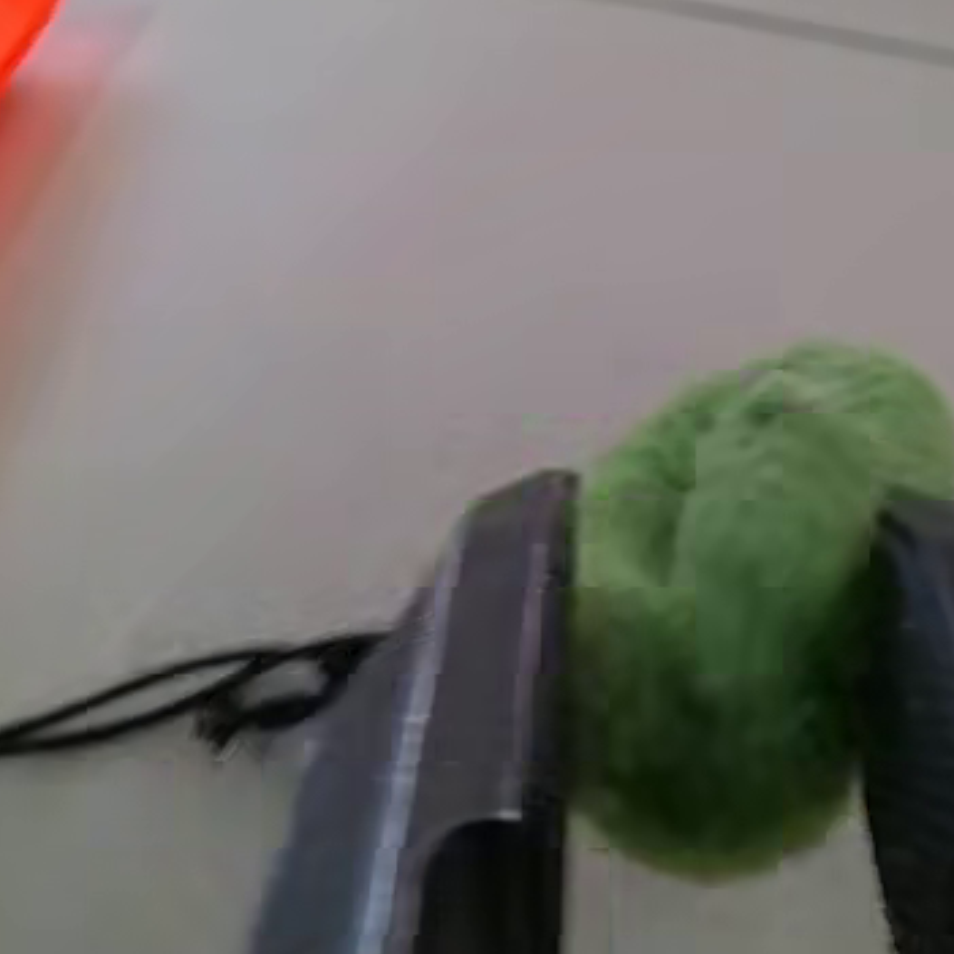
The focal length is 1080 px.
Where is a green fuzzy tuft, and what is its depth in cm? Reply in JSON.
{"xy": [727, 523], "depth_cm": 8.2}
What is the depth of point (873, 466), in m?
0.09
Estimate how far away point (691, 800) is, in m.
0.08
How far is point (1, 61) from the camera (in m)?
0.26
